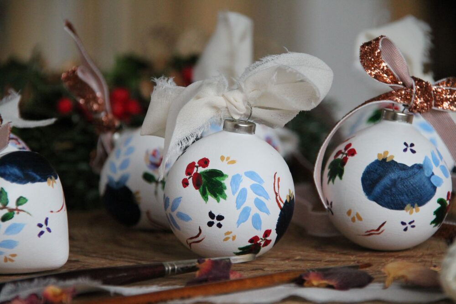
From the image, the width of the round christmas bauble near (230, 193) is estimated at 6.8 cm.
The rose gold glitter ribbon near (91, 100) lies at roughly 54.0 cm from the camera.
Measured from the camera, the dried leaf near (337, 279) is 39.2 cm away.
